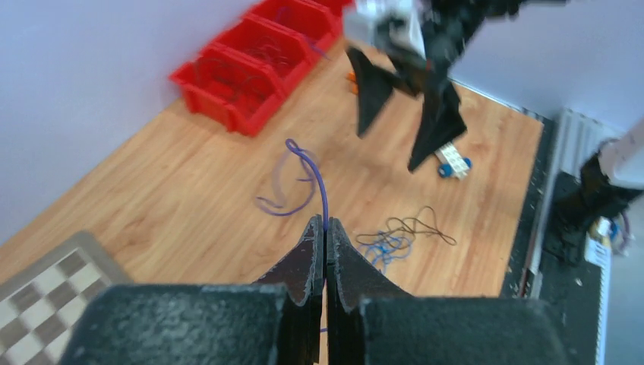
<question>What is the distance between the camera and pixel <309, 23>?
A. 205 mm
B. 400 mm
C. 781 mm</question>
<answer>C</answer>
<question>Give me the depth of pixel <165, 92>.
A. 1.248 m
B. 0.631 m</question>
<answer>B</answer>
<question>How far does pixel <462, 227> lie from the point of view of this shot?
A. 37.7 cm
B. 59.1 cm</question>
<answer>B</answer>
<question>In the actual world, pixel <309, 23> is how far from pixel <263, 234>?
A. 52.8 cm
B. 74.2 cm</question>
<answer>A</answer>
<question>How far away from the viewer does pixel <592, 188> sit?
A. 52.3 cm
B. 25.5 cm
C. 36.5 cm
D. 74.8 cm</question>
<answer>A</answer>
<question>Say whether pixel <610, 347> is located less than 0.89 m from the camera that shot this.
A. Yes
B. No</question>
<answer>A</answer>
